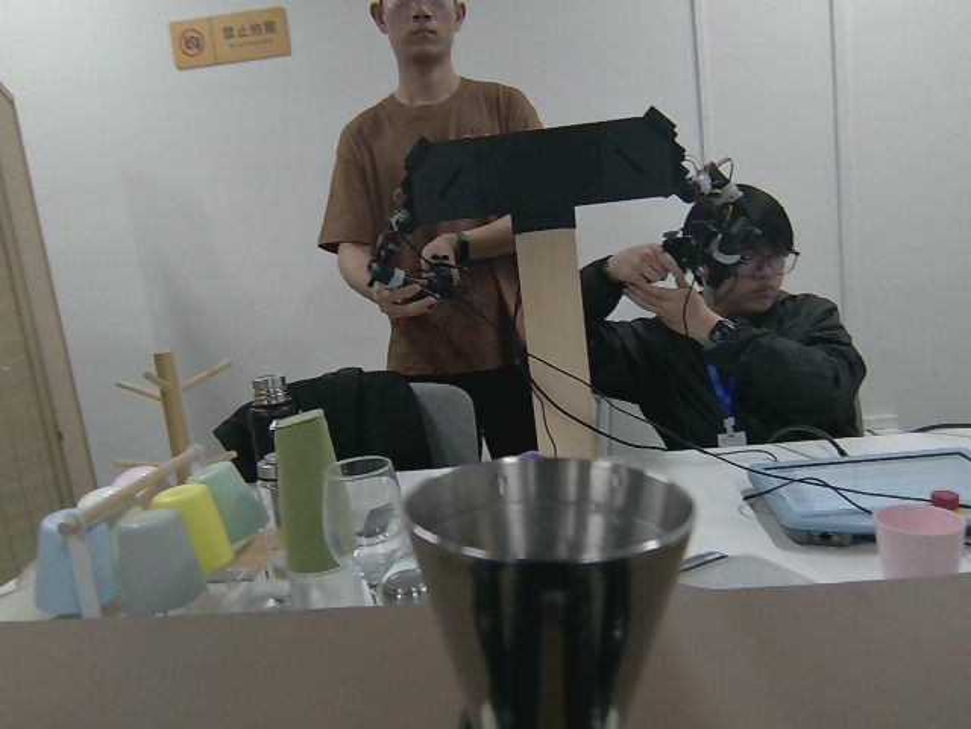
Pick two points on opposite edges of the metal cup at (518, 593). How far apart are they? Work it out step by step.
True size ≈ 6.1 cm
Endpoints: (430, 593), (668, 593)
Size in the image = 668 - 430 = 238 px
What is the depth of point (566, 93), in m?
2.37
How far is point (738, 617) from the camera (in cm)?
49.3
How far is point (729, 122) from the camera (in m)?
2.35
